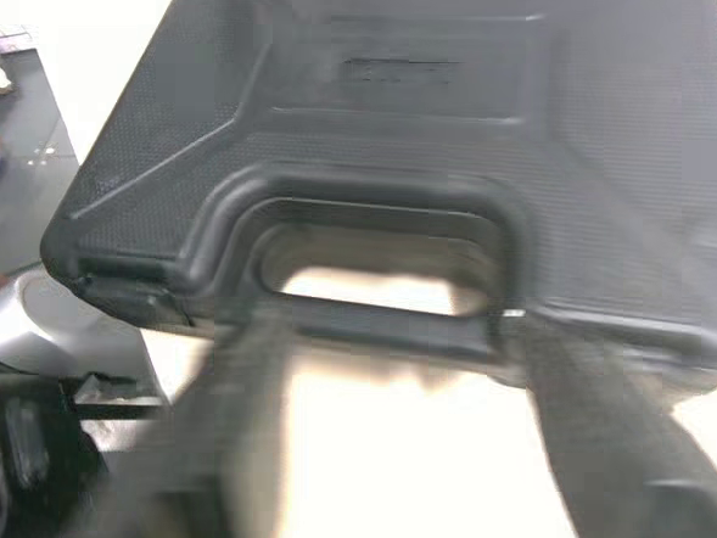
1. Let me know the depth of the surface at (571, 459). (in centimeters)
The distance from the camera to the surface at (571, 459) is 7.6 cm.
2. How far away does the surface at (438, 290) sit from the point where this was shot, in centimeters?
From the lens, the surface at (438, 290) is about 20.1 cm away.
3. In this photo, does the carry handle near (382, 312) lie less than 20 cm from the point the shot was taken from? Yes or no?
Yes
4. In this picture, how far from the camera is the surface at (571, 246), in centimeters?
Looking through the camera, the surface at (571, 246) is about 15.2 cm away.
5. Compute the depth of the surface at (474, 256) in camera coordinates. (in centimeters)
The camera sees the surface at (474, 256) at a depth of 18.5 cm.
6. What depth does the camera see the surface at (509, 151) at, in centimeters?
The distance from the camera to the surface at (509, 151) is 17.3 cm.
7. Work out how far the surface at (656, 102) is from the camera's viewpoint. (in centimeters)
Looking through the camera, the surface at (656, 102) is about 17.6 cm away.
